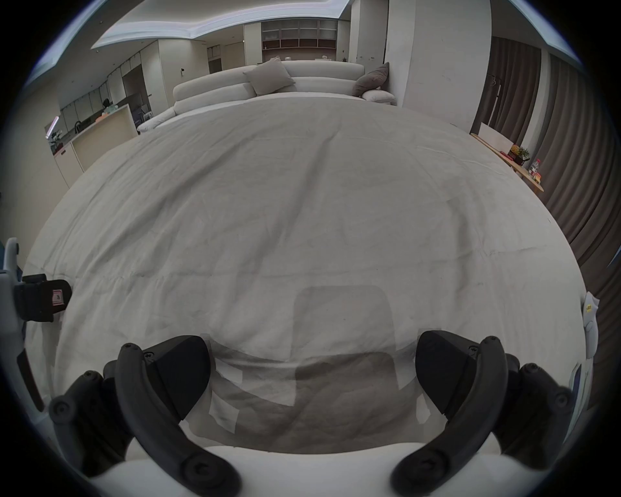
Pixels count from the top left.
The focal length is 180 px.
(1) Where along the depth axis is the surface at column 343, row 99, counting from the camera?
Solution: Around 20 in
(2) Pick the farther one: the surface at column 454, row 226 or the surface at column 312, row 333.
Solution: The surface at column 454, row 226
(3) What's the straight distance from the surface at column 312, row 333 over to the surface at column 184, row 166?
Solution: Around 9 in
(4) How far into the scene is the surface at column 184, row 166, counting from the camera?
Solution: Around 7 in
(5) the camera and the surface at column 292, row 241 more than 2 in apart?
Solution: Yes
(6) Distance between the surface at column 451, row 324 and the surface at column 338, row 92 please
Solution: Around 86 in
